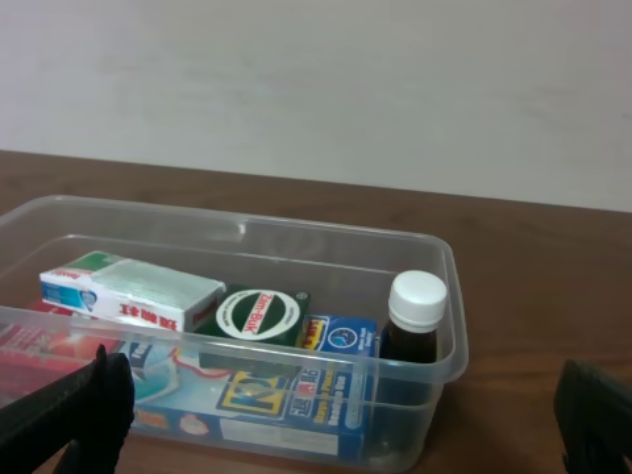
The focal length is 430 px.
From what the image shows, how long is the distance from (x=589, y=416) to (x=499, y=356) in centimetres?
28.0

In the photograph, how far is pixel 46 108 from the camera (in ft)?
2.140

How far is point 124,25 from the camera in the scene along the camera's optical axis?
565 millimetres

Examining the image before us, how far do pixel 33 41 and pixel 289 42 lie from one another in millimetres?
359

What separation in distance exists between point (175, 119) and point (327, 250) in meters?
0.398

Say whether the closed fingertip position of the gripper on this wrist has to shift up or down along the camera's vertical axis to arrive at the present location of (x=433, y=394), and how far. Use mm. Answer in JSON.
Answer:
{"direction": "down", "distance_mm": 47}

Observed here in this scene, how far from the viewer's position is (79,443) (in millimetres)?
85

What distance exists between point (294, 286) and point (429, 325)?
0.146 m

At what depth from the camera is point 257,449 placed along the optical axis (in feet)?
0.868

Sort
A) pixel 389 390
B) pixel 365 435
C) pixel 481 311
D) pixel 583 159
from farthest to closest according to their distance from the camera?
pixel 583 159, pixel 481 311, pixel 365 435, pixel 389 390

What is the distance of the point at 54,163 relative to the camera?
667 mm

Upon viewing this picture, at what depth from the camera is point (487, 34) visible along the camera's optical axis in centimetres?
48.8

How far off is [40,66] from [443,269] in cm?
63.6

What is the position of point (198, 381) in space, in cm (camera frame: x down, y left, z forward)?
(8.6, 6.9, 25.9)

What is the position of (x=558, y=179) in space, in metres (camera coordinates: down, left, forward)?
(-0.078, -0.333, 0.560)

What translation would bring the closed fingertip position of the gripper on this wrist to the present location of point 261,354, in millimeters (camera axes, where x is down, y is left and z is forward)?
(25, 33, 123)

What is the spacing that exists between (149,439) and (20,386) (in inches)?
3.41

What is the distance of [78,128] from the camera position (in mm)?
658

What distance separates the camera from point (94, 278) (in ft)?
1.018

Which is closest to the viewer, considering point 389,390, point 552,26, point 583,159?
point 389,390

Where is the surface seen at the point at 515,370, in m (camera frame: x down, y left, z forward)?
(0.105, -0.156, 0.323)

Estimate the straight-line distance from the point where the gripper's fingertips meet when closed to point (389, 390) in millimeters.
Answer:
138

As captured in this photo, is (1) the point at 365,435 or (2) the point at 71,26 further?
(2) the point at 71,26

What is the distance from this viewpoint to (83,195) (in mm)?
575

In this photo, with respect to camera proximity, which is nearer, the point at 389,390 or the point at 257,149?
the point at 389,390

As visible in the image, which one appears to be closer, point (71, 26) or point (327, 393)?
point (327, 393)

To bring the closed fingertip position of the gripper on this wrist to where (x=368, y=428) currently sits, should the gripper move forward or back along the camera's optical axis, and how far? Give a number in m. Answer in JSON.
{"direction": "forward", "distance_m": 0.146}
